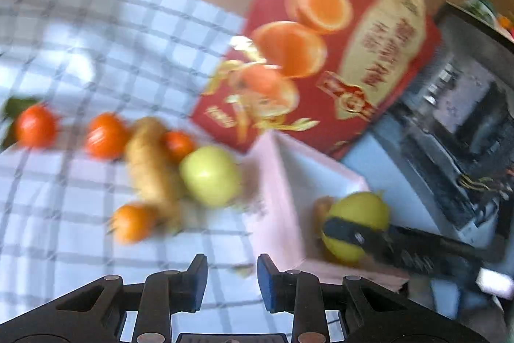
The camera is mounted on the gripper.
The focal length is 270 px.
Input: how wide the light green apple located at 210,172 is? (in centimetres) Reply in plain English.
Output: The span of the light green apple located at 210,172 from edge to edge is 5.5 cm.
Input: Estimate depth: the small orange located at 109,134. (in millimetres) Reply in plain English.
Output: The distance between the lens and the small orange located at 109,134 is 241 mm.
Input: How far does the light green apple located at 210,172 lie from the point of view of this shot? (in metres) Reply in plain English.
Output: In camera coordinates, the light green apple located at 210,172 has a depth of 0.263 m.
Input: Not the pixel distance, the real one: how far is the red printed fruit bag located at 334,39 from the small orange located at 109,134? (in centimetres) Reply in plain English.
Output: The 3D distance between the red printed fruit bag located at 334,39 and the small orange located at 109,134 comes to 28.1 cm.
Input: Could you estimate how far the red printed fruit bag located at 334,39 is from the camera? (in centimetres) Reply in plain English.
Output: The red printed fruit bag located at 334,39 sits 28.0 cm from the camera.
